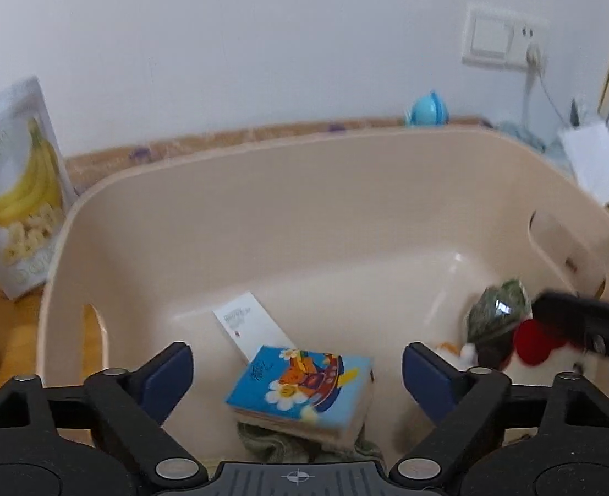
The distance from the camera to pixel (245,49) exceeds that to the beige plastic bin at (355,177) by 17.7 centimeters.
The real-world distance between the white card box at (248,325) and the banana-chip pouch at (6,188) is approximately 21.2 centimeters.
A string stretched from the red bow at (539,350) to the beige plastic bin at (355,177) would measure 15.6 centimeters.
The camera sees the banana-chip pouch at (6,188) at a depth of 24.9 centimeters.
